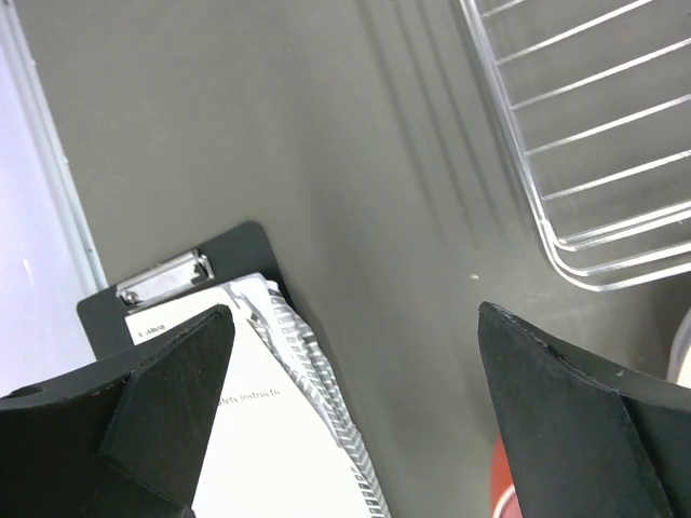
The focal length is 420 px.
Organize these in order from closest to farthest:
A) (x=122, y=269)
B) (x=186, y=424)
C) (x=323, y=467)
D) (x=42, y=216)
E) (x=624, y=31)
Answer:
(x=186, y=424) < (x=624, y=31) < (x=323, y=467) < (x=122, y=269) < (x=42, y=216)

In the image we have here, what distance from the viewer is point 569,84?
271mm

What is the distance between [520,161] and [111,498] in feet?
0.931

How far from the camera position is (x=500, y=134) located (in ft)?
0.938

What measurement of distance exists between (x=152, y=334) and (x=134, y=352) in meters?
0.303

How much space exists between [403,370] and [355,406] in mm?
50

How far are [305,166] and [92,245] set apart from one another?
227mm

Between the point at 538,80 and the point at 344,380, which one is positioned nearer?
the point at 538,80

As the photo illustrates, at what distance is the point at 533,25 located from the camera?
273 millimetres

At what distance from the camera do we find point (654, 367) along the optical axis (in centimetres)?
27.6

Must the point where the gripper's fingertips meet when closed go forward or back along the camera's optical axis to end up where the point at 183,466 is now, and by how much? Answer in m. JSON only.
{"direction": "back", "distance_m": 0.042}

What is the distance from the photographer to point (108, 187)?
0.379 m

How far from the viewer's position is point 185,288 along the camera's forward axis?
361mm

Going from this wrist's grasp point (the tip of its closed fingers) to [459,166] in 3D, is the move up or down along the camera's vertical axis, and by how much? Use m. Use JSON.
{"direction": "up", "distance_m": 0.084}

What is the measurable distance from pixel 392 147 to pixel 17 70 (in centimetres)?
38.0

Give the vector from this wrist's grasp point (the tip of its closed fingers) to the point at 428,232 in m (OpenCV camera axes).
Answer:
(0.055, -0.039, 0.157)

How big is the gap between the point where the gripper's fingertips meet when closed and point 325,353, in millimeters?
199

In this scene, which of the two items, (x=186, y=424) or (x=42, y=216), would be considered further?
(x=42, y=216)

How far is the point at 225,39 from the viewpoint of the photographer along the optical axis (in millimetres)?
333

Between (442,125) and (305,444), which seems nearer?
(442,125)

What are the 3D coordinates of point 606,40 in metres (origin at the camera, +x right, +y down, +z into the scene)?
(0.161, -0.138, 0.263)

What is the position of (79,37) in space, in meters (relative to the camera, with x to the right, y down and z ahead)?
(-0.242, -0.198, 0.371)

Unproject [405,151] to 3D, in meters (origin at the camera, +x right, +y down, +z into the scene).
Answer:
(0.039, -0.078, 0.304)

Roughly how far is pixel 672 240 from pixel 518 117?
125 mm

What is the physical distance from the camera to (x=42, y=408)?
6.0 centimetres

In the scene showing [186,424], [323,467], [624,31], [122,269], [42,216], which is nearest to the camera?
[186,424]

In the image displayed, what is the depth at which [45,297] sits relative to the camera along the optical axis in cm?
40.7
